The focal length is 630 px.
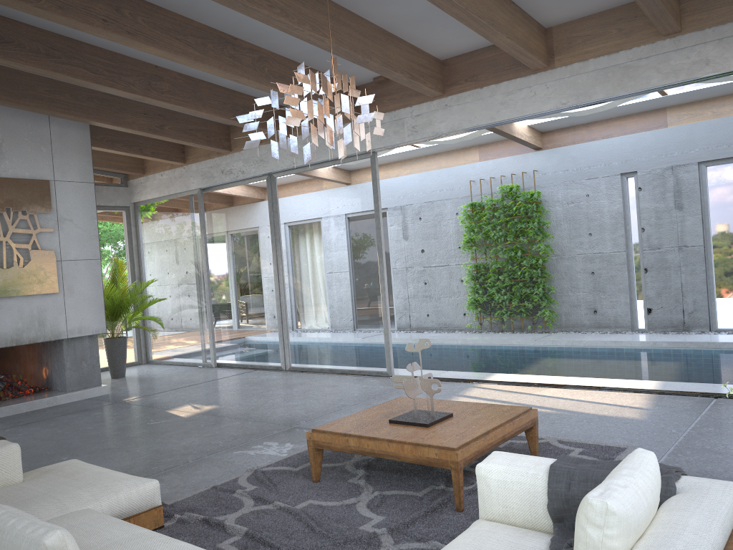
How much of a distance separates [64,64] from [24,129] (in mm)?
1844

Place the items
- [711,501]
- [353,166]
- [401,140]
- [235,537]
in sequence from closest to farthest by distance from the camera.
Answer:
1. [711,501]
2. [235,537]
3. [401,140]
4. [353,166]

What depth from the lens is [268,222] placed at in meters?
8.90

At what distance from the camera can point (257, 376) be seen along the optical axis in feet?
28.0

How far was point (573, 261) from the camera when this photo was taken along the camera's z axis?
34.3 feet

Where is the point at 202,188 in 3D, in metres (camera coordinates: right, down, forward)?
(-2.50, -1.31, 9.64)

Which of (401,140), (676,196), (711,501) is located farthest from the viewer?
(676,196)

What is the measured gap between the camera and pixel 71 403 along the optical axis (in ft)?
24.8

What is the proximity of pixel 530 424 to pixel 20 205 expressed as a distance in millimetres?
6219

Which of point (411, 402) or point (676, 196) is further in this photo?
point (676, 196)

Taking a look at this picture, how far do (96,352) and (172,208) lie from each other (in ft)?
9.57

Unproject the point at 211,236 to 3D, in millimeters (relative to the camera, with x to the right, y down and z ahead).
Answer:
(-2366, -585, 9690)

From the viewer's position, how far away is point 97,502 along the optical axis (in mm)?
3220

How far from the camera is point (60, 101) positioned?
7141 millimetres

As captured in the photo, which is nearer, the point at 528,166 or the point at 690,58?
the point at 690,58

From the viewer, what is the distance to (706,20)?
5275 millimetres

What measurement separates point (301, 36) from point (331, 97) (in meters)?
2.30

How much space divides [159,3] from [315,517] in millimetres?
4400

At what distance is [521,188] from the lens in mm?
10926

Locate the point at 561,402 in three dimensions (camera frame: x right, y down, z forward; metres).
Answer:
(1.75, 1.15, 5.71)

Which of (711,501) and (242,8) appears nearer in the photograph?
(711,501)

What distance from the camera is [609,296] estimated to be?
33.2ft

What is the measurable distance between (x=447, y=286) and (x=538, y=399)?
6106 millimetres
